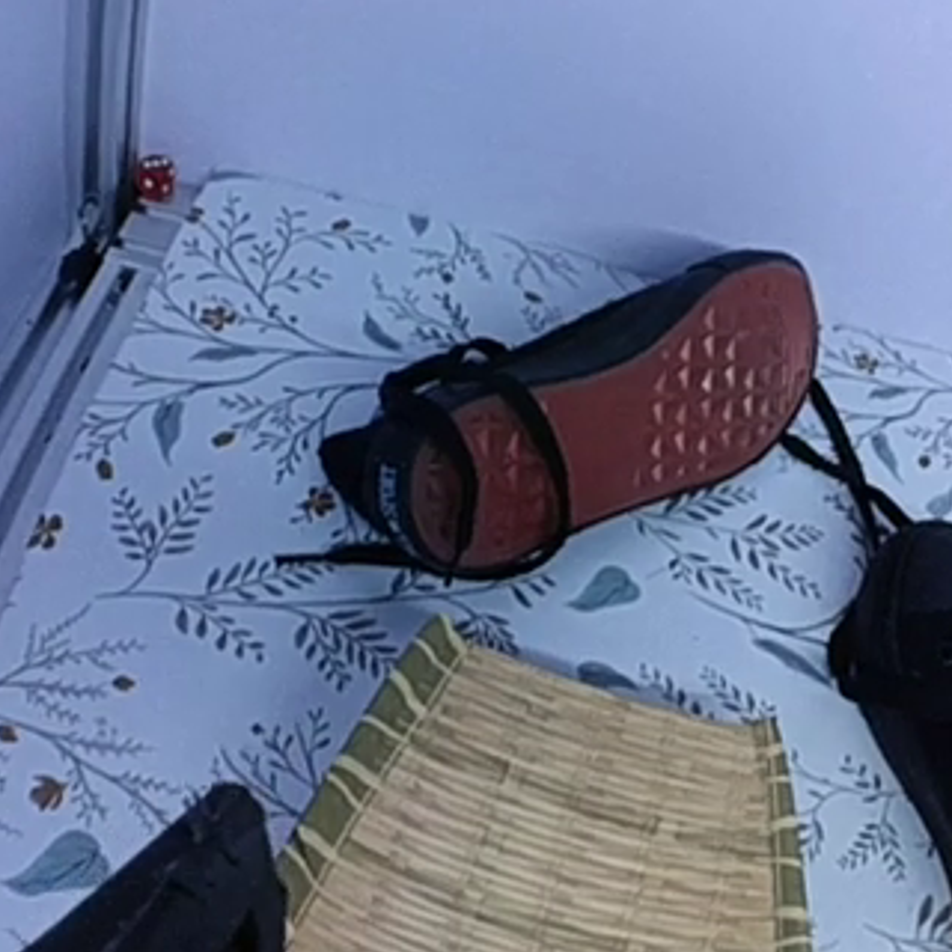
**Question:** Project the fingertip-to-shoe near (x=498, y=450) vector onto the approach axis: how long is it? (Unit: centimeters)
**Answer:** 24.0 cm

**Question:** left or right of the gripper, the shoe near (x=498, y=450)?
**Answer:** Left

